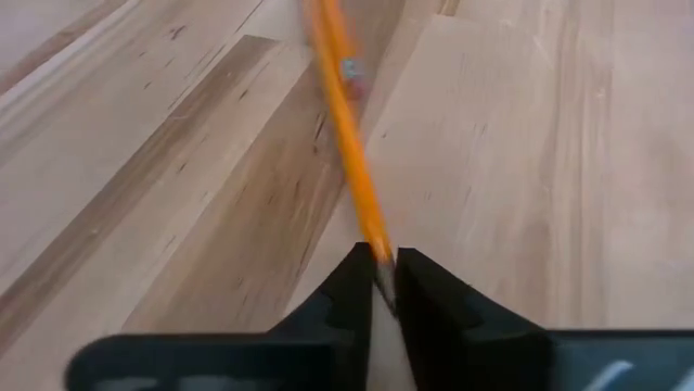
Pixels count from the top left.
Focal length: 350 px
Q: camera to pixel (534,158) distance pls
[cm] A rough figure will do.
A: 11cm.
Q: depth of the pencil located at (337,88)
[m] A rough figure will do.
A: 0.12m.
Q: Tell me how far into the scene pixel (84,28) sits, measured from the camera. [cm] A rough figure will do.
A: 15cm.
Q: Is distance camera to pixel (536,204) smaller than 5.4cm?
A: Nope.
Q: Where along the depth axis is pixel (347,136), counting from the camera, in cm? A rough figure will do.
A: 11cm.
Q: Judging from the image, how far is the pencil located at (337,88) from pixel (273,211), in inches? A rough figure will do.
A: 2in.
